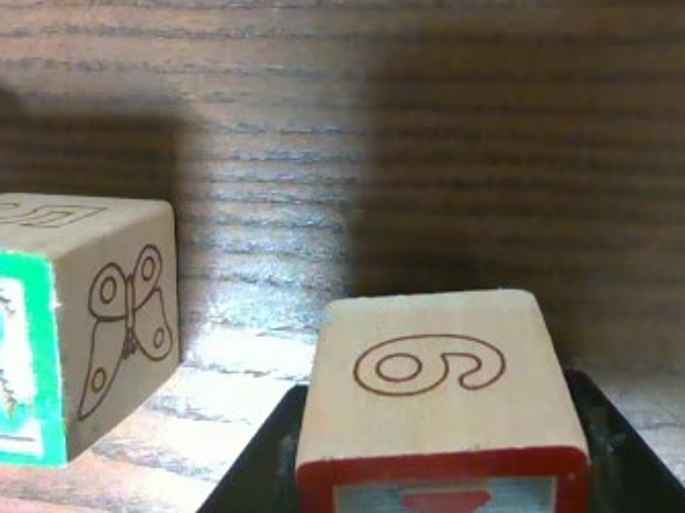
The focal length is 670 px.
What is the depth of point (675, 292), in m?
0.099
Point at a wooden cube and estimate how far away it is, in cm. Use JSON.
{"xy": [441, 440], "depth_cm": 6.9}
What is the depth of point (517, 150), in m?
0.097
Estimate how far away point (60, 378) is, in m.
0.078
